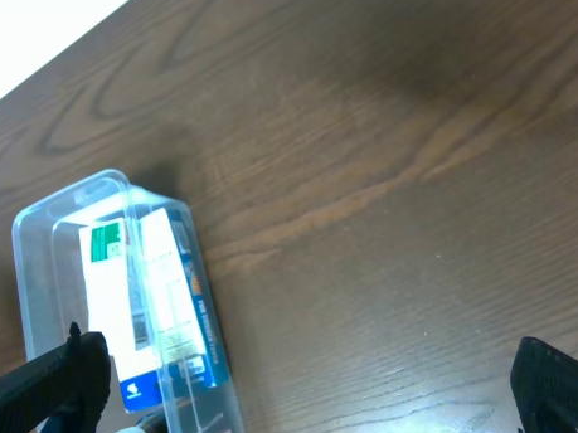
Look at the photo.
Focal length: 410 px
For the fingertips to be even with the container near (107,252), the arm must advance 0.25 meters.
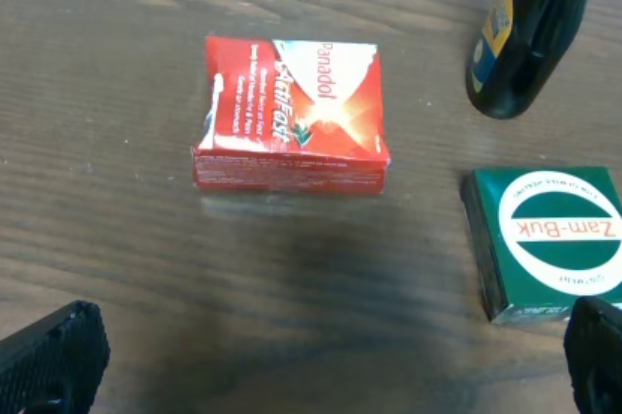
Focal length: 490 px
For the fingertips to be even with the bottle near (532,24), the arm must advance 0.15 meters.
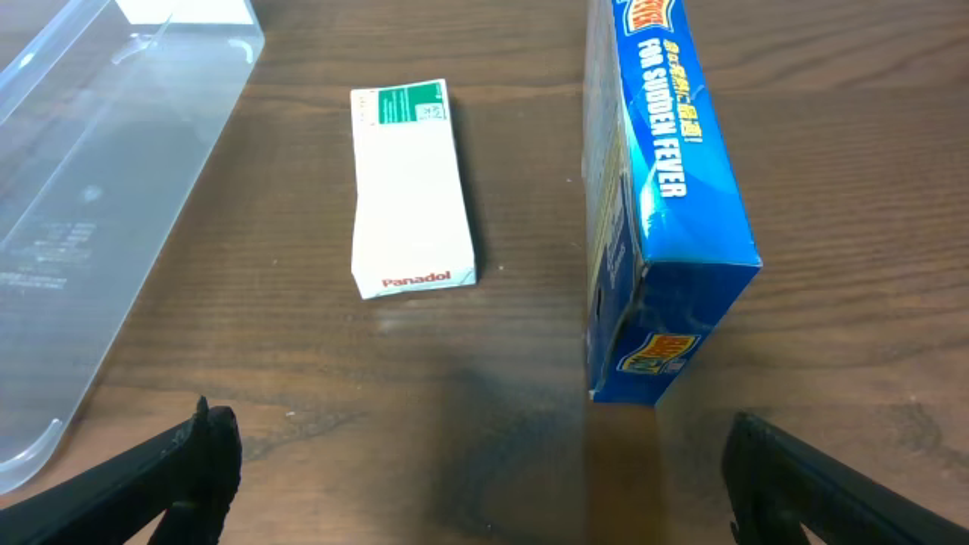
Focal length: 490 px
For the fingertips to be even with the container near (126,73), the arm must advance 0.21 meters.
